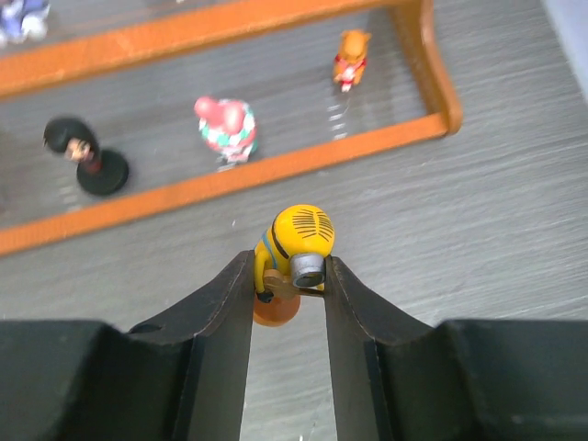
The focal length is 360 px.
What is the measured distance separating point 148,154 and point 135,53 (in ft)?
0.527

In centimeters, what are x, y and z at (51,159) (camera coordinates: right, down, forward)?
(-23.2, -5.8, 34.0)

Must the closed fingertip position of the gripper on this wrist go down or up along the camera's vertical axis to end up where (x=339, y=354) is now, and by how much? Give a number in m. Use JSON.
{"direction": "down", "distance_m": 0.018}

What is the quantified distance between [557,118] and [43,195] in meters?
0.503

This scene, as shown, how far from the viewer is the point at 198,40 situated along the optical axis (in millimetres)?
197

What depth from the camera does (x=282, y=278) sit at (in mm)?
140

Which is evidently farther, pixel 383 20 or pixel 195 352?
pixel 383 20

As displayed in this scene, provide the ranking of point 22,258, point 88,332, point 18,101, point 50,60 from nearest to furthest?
point 88,332 → point 50,60 → point 22,258 → point 18,101

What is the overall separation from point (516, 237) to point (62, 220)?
0.408 m

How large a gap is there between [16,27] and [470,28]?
0.397m

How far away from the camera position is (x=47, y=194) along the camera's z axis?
13.07 inches

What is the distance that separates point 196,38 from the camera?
0.643ft

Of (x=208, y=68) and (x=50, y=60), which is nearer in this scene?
(x=50, y=60)

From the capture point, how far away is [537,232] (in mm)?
331

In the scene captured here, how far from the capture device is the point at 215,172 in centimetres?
33.8

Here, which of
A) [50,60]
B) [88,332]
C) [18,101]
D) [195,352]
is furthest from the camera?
[18,101]

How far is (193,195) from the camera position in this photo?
314 mm

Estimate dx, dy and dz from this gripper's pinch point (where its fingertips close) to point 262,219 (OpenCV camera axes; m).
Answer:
(-0.028, -0.019, 0.185)

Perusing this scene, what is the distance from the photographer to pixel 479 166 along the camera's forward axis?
0.345 meters

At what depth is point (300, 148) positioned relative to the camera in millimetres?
344

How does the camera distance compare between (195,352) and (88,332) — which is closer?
(88,332)

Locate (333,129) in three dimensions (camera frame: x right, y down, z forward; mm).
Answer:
(36, -88, 349)

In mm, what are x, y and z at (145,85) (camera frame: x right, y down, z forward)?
(-150, -135, 358)

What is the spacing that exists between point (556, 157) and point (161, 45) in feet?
1.192

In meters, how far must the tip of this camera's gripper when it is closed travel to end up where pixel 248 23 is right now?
0.137

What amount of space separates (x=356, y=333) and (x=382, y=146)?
27.6cm

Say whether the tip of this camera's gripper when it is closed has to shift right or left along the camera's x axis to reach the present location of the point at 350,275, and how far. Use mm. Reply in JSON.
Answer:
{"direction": "right", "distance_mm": 20}
